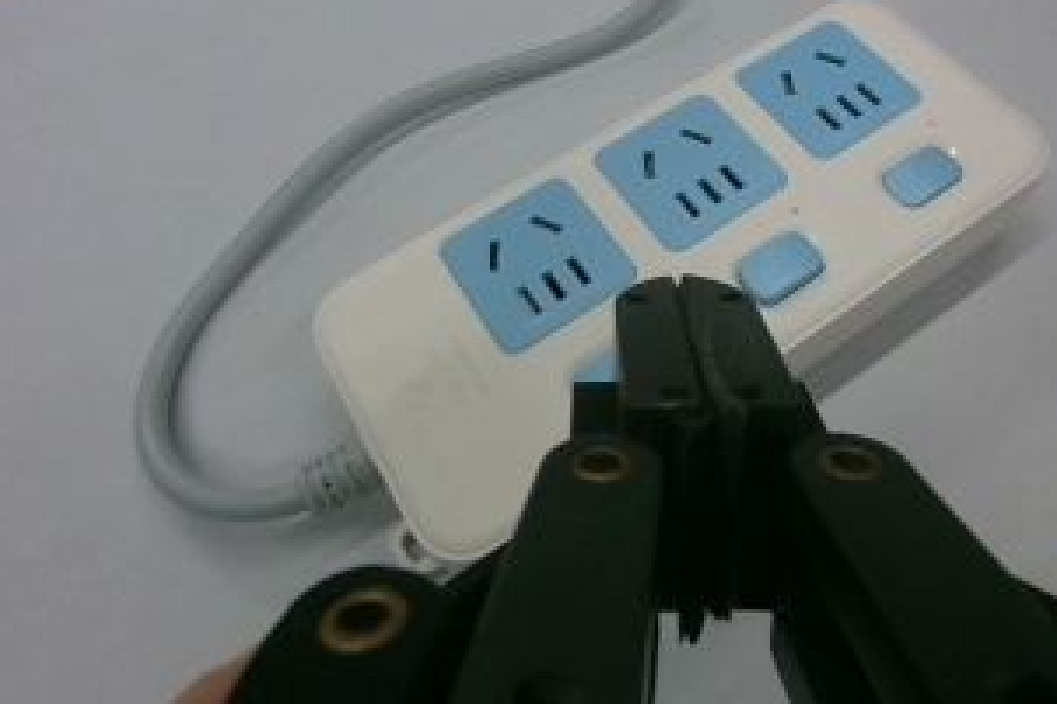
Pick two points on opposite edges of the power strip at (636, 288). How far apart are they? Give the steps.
Real size ≈ 16.6 cm
Edge pixels: (366, 443), (989, 88)
Size in pixels = √((989 − 366)² + (443 − 88)²) = 717 px
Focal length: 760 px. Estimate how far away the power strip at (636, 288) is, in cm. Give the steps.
Distance = focal length × real size ÷ size in pixels = 760 × 16.6 ÷ 717 = 17.6 cm
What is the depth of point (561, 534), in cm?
6.2
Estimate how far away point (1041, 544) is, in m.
0.164
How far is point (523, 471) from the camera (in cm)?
14.8
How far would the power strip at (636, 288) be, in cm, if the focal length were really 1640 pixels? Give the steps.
Distance = focal length × real size ÷ size in pixels = 1640 × 16.6 ÷ 717 = 38.0 cm
